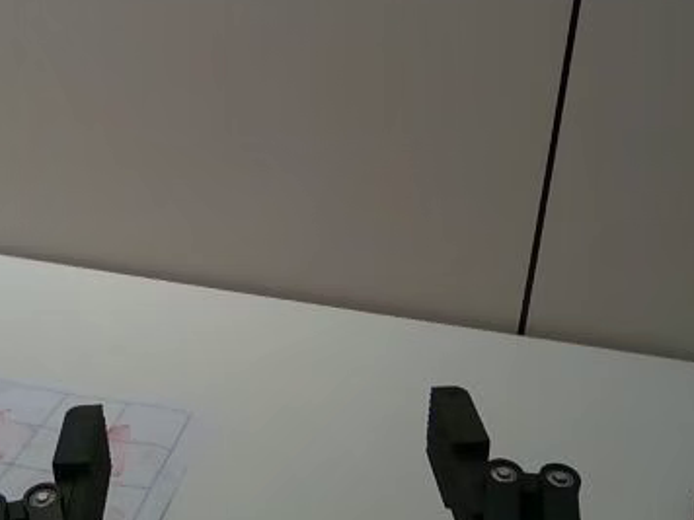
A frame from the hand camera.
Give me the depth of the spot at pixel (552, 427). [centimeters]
I'd estimate 45.0 cm.
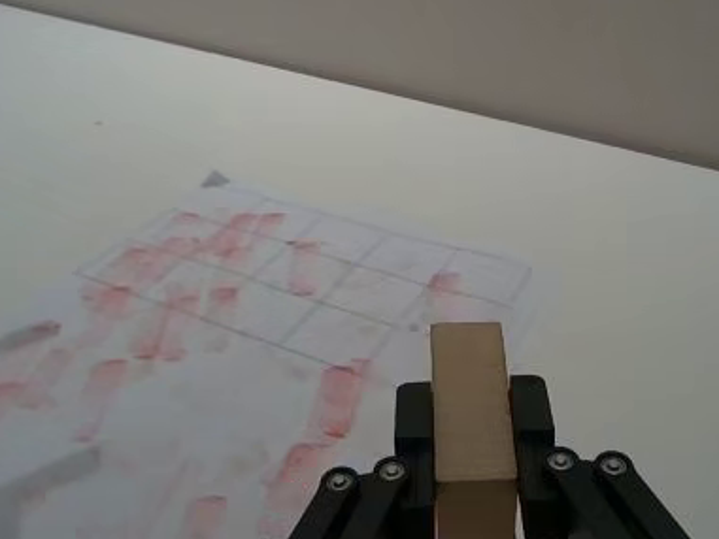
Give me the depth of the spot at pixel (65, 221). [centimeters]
I'd estimate 40.8 cm.
